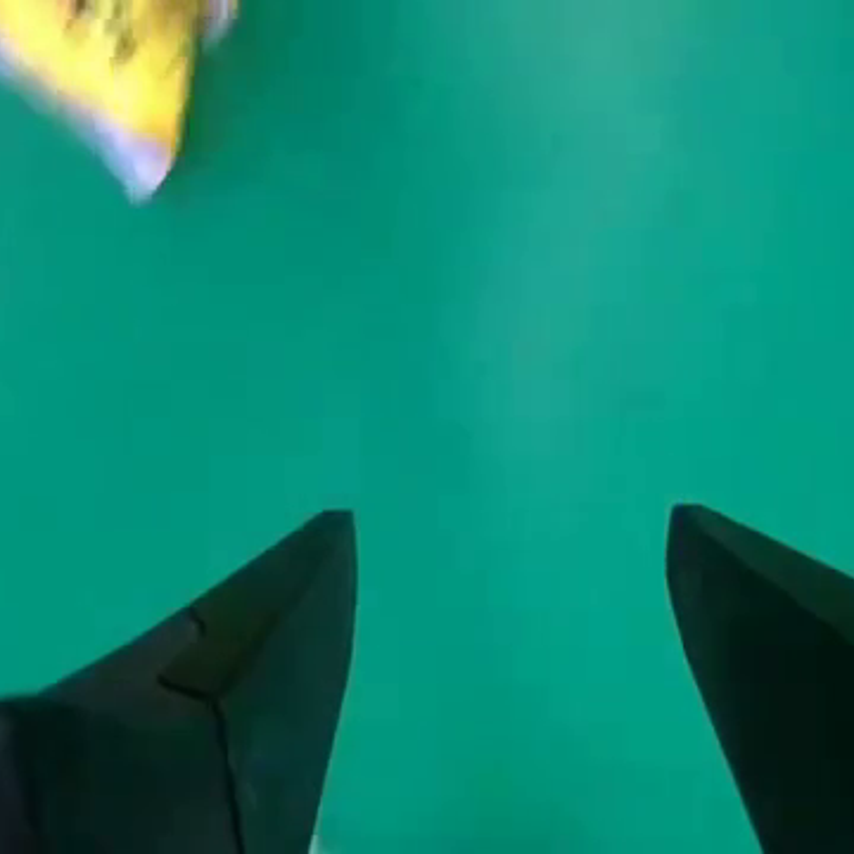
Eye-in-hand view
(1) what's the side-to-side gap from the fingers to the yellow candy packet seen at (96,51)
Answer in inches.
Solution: left 3.2 in
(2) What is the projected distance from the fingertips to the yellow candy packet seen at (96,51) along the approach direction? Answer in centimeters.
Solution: roughly 8.3 cm
